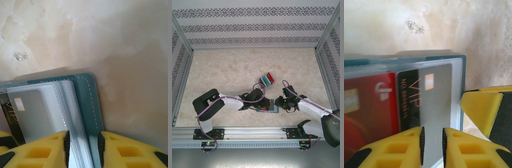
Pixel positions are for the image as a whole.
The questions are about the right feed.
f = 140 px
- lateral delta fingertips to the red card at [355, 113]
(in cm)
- About 4.3 cm left.
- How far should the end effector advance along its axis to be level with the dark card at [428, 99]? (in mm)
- 31 mm along the approach axis.
